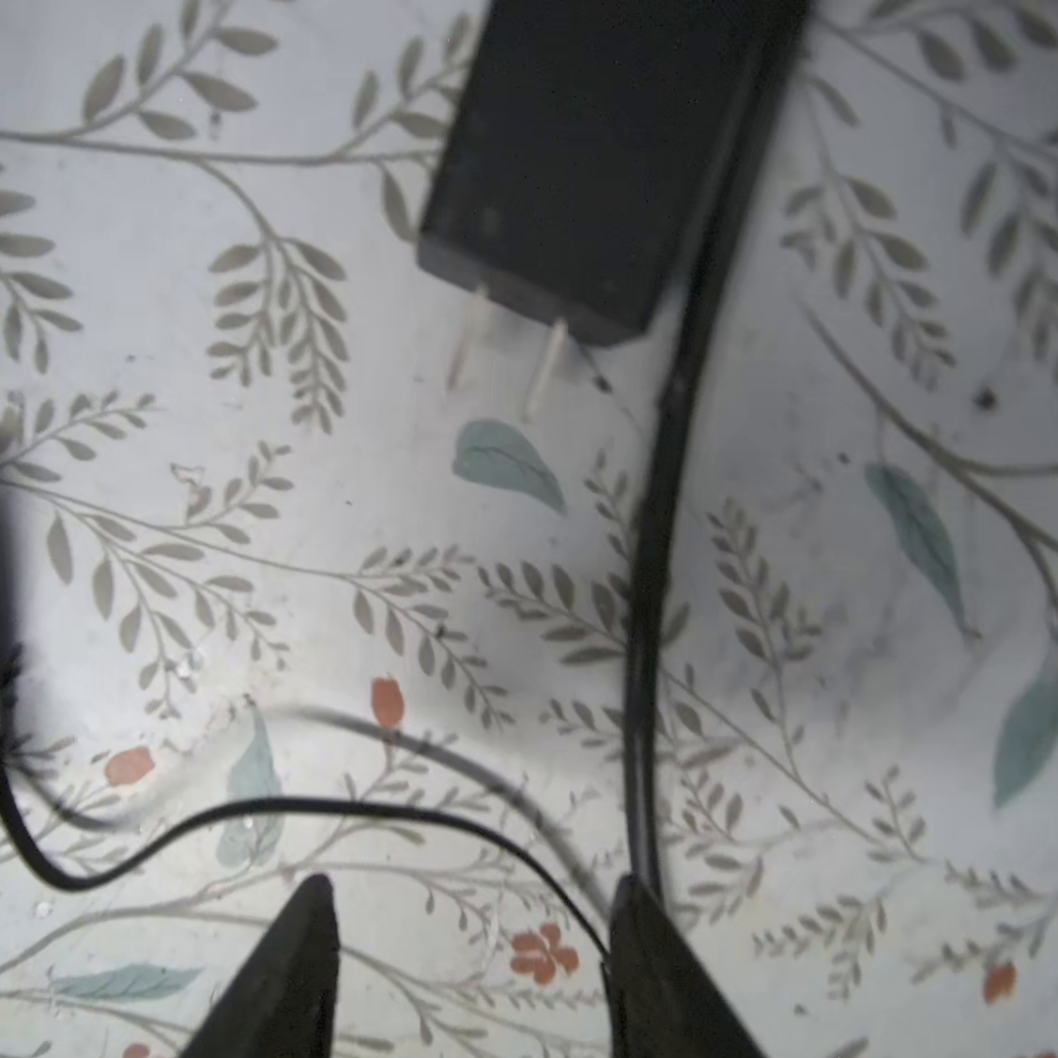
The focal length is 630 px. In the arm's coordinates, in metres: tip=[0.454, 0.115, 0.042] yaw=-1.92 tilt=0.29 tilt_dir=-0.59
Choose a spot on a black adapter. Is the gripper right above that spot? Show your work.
Black adapter: pixel (605, 103)
Spot straight below the gripper: (457, 787)
Offset right in the image: about 0.017 m
Offset up in the image: about 0.104 m
Image right, in the arm's axes = (cos(yaw), sin(yaw)) = (cos(-1.92), sin(-1.92)) = (-0.342, -0.940)
Image up, in the arm's axes = (-sin(yaw), cos(yaw)) = (0.940, -0.342)
Move = offset right * image right + offset up * image up = 0.017 * (-0.342, -0.940) + 0.104 * (0.940, -0.342) = (0.092, -0.052) m
Target = tip + move = (0.454, 0.115) + (0.092, -0.052) = (0.546, 0.063) m
Length of the move = sqrt(0.092^2 + (-0.052)^2) = 0.106 m
Lined up (within 0.02 m)? 0.106 >= 0.02, so no
